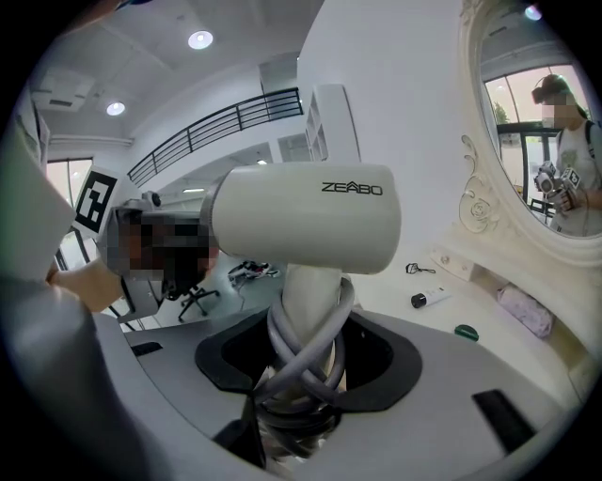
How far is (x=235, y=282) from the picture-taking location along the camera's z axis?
6.350 feet

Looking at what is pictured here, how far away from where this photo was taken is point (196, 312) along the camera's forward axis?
1.422 meters

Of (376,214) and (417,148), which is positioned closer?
(376,214)

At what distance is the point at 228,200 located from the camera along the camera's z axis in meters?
0.078

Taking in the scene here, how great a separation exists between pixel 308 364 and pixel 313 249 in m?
0.059

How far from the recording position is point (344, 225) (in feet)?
0.224

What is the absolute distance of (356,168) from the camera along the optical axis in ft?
0.242

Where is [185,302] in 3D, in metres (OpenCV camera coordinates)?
(-1.612, 0.844, 1.473)

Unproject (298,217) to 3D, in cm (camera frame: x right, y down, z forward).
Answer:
(-0.4, -1.1, 7.1)

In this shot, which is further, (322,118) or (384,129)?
(322,118)

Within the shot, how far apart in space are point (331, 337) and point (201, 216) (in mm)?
107

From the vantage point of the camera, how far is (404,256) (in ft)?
1.522

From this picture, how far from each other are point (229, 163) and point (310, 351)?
453.1 cm

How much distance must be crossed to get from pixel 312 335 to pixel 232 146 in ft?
12.674

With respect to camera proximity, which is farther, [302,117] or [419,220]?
[302,117]

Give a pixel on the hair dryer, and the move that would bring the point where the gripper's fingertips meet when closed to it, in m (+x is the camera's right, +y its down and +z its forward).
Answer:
[309, 221], offset (0.009, -0.062, -0.036)

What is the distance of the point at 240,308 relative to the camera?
1.442 meters

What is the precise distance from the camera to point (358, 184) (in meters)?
0.070
